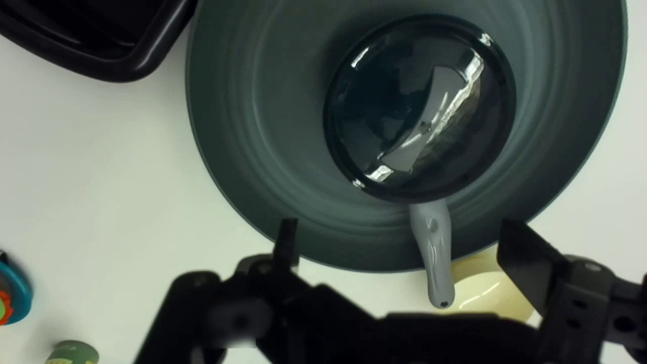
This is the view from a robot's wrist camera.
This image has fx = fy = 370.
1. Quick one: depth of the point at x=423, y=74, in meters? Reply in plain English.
Close to 0.200 metres.
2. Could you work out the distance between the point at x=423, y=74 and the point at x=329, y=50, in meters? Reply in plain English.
About 0.065 metres apart.
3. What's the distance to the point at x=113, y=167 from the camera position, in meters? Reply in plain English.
Roughly 0.276 metres from the viewpoint.
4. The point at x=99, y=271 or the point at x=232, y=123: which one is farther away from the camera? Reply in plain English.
It's the point at x=99, y=271.
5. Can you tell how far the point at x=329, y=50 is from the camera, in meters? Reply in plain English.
0.232 metres, roughly.
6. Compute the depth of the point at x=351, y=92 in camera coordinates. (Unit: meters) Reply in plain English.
Somewhere near 0.213 metres.
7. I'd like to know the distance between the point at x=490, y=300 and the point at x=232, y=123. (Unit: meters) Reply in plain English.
Around 0.248 metres, point to point.
